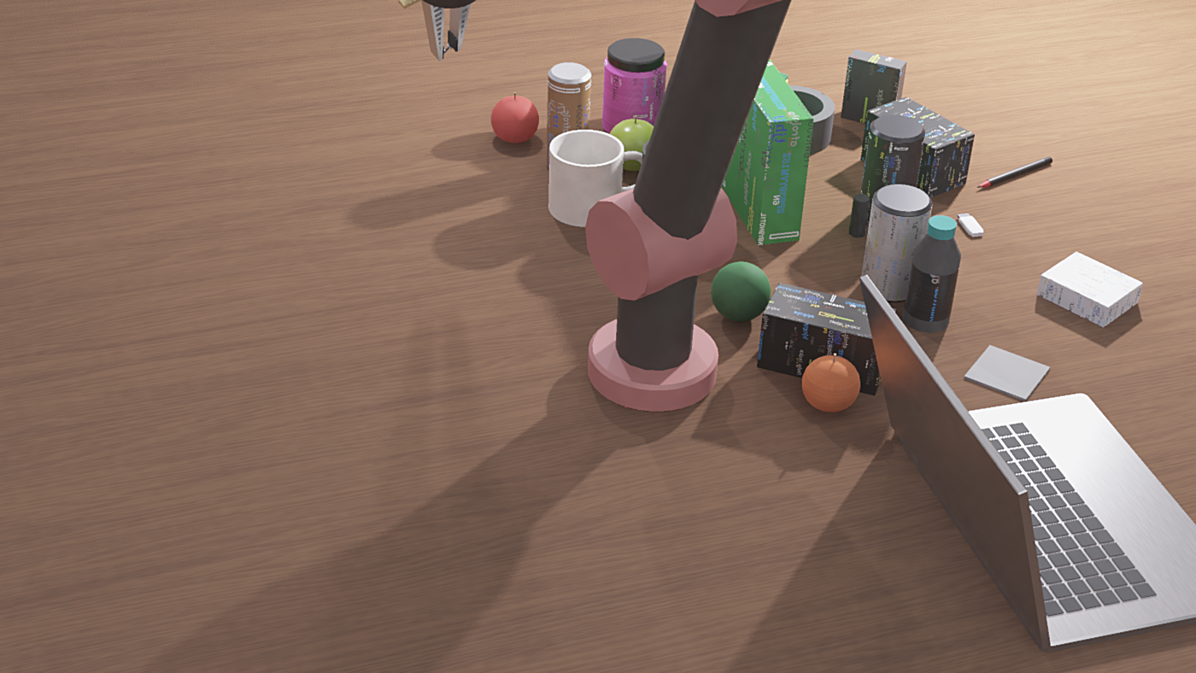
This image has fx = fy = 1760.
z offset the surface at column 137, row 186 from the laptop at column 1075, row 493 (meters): 0.44
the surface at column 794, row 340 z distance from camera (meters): 1.86
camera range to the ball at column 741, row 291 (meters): 1.93
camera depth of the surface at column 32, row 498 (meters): 1.69
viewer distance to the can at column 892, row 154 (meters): 2.09
